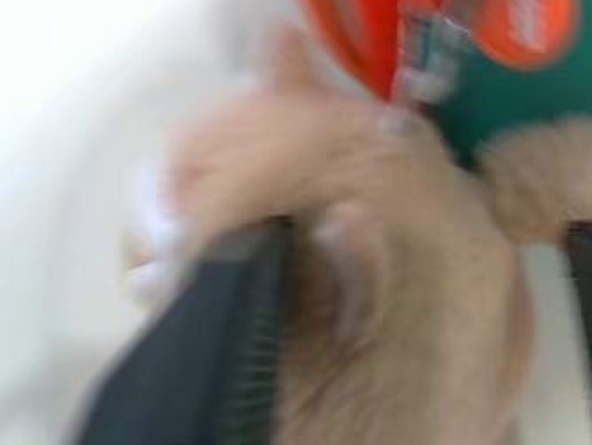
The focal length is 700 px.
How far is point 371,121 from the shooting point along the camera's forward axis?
0.351 feet

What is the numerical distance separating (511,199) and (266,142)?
0.127ft

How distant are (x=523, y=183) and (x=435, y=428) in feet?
0.129

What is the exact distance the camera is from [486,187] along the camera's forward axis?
0.109 meters

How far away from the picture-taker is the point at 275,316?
8.4 cm

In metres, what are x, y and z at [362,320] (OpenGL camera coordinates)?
(0.009, -0.013, -0.095)

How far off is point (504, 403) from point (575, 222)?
32 mm

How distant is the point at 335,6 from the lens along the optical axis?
0.409 feet

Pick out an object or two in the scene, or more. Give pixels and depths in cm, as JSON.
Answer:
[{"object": "plush charm", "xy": [367, 337], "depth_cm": 9.5}]

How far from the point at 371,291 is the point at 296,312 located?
1.0 cm

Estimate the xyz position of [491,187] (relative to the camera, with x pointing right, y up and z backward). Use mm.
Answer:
(31, 6, -109)

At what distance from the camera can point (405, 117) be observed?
10.7 centimetres

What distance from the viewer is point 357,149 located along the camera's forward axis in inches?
4.07

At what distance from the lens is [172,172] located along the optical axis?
0.108 m

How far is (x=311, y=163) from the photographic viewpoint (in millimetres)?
101
